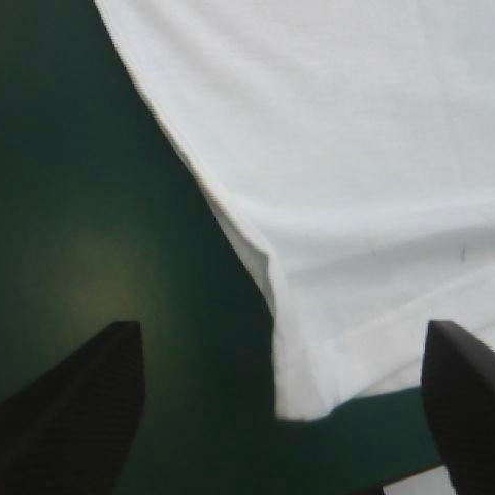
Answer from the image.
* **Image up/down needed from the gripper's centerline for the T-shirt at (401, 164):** up
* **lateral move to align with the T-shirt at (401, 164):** 0.049 meters to the right
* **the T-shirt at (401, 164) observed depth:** 0.211 meters
